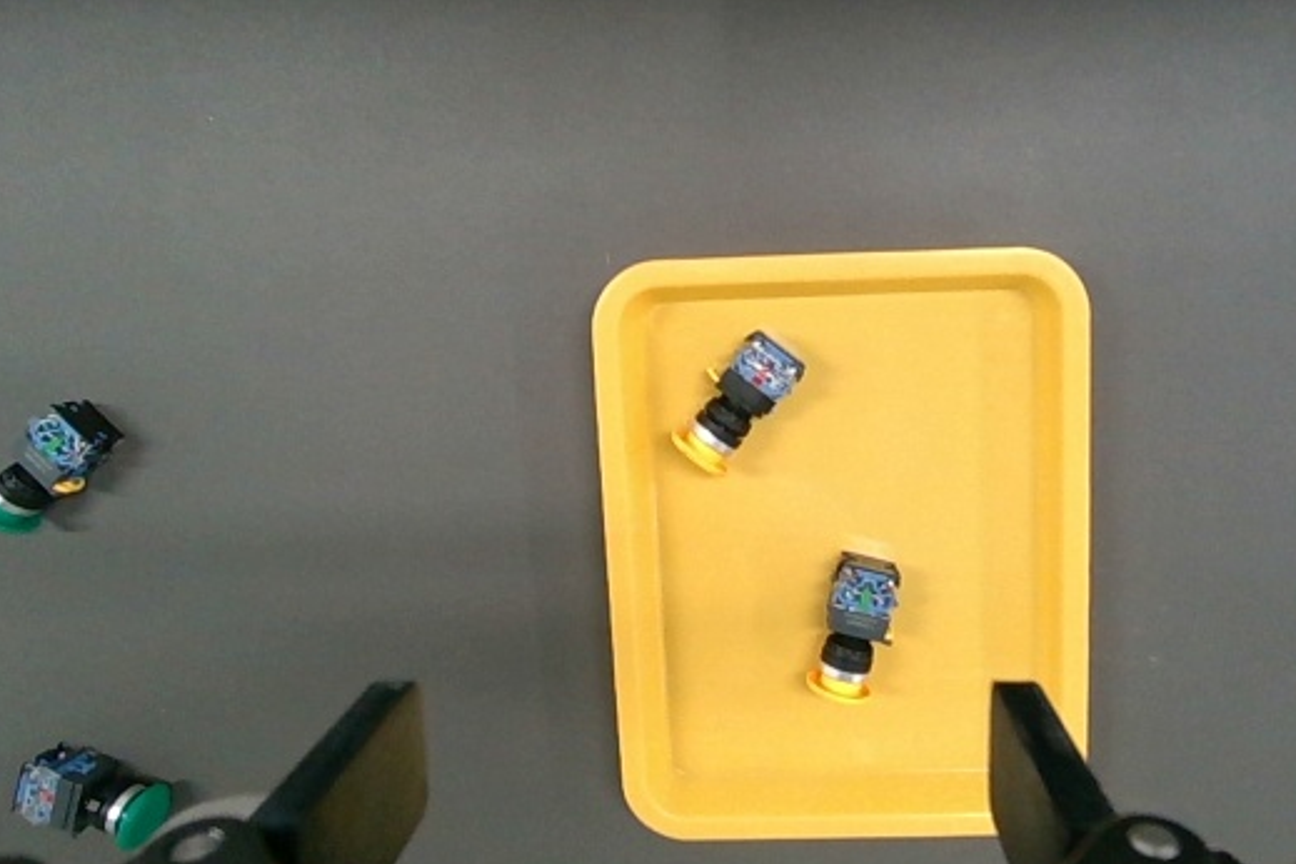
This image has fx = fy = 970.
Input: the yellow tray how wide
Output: I'd put it at 0.265 m.
